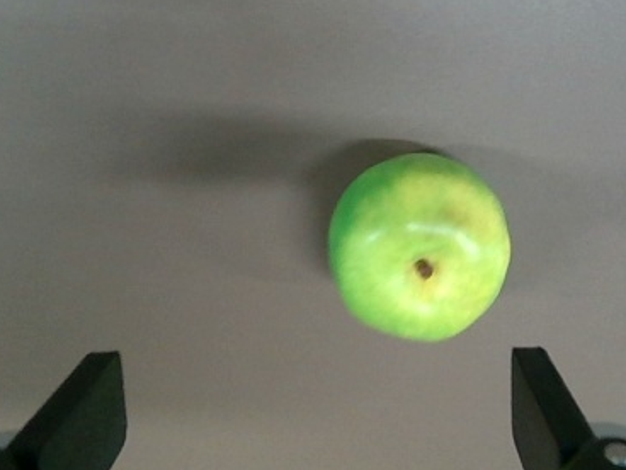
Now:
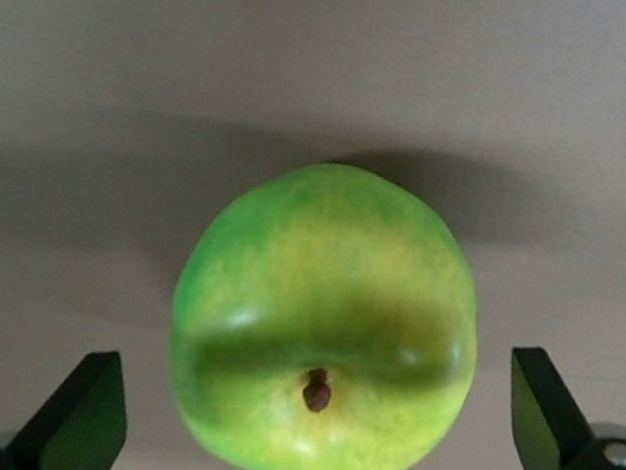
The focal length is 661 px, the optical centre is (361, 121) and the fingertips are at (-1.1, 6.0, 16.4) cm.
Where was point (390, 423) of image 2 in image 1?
[467, 282]
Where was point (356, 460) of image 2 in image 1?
[448, 308]
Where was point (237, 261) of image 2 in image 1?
[377, 197]
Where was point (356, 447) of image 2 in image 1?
[448, 299]
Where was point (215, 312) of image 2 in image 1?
[368, 224]
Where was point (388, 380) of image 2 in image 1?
[465, 257]
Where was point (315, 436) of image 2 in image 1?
[425, 296]
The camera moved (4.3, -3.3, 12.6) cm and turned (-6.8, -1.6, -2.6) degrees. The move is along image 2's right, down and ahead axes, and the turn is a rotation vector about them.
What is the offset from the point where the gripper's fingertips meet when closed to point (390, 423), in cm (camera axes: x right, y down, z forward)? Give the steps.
Same point in image 1: (467, 282)
Lens distortion: small
With the camera's turn undone = (467, 282) rotated by (6.8, 1.6, 2.6) degrees = (478, 206)
Shift in y = 206 − 423 = -217 px
Pixels from centre = 206 − 121 = 85 px
Depth = (focal length × move down − pixels from centre × move ahead) / shift = (661 × (-3.3) − 85 × 12.6) / (-217) = (-2181.3 − 1071) / (-217) = -3252.3 / (-217) = 15.0 cm
Right of the camera = (x − centre x) × depth / focal length = (390 − 361) × 15.0 / 661 = 0.7 cm
Down from the camera = (y − centre y) × depth / focal length = (423 − 121) × 15.0 / 661 = 6.9 cm
Offset = (right, down, depth) − fingertips = (0.7, 6.9, 15.0) − (-1.1, 6.0, 16.4) = (1.8, 0.9, -1.4) cm
Would closing now pinch that exact spot? yes
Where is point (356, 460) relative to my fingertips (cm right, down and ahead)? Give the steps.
Same point in image 1: (448, 308)
Lens distortion: small
With the camera's turn undone = (448, 308) rotated by (6.8, 1.6, 2.6) degrees = (458, 230)
Shift in y = 230 − 460 = -230 px
Pixels from centre = 230 − 121 = 109 px
Depth = (focal length × move down − pixels from centre × move ahead) / shift = (661 × (-3.3) − 109 × 12.6) / (-230) = (-2181.3 − 1373.4) / (-230) = -3554.7 / (-230) = 15.5 cm
Right of the camera = (x − centre x) × depth / focal length = (356 − 361) × 15.5 / 661 = -0.1 cm
Down from the camera = (y − centre y) × depth / focal length = (460 − 121) × 15.5 / 661 = 7.9 cm
Offset = (right, down, depth) − fingertips = (-0.1, 7.9, 15.5) − (-1.1, 6.0, 16.4) = (1.0, 1.9, -0.9) cm
Would closing now pinch that exact spot? no
